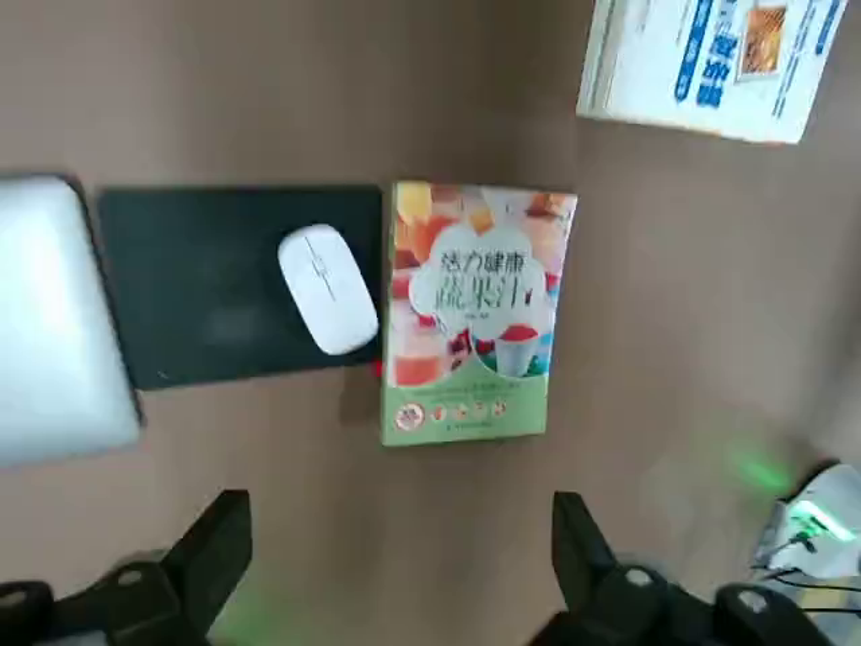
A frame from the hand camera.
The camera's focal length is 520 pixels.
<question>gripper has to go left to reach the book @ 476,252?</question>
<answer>No.</answer>
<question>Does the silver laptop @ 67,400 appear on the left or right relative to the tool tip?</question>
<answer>Left.</answer>
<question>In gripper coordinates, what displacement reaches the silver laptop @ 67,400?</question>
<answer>27.7 centimetres to the left, 3.4 centimetres down, 23.6 centimetres forward.</answer>
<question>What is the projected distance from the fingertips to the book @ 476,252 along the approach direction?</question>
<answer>33.0 centimetres.</answer>
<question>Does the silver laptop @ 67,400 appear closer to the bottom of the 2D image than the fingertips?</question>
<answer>No.</answer>
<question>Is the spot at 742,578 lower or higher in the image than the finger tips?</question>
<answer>Lower.</answer>
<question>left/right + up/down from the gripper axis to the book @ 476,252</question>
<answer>4.2 centimetres to the right, 8.0 centimetres up.</answer>
